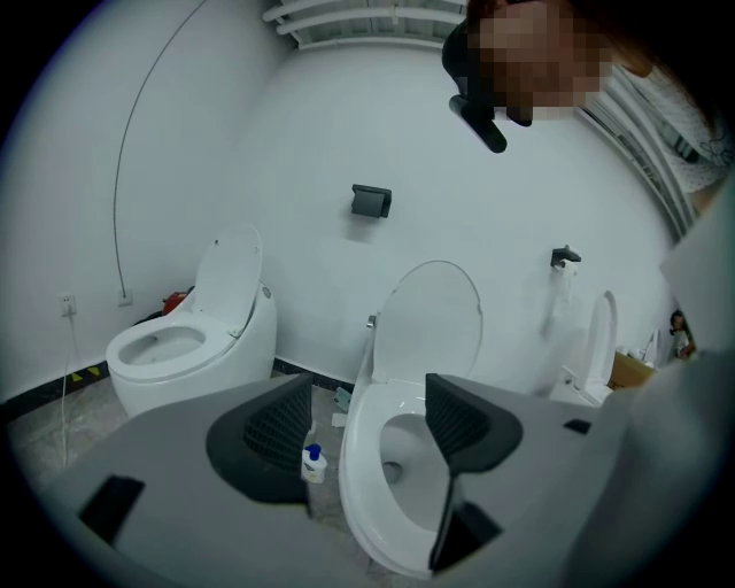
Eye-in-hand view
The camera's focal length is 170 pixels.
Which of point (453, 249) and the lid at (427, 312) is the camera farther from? Point (453, 249)
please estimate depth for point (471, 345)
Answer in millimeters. 507 mm
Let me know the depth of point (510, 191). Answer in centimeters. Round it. 69 cm
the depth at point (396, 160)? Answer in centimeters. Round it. 74 cm
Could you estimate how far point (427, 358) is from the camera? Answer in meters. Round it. 0.53 m
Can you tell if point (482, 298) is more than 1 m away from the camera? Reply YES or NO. NO
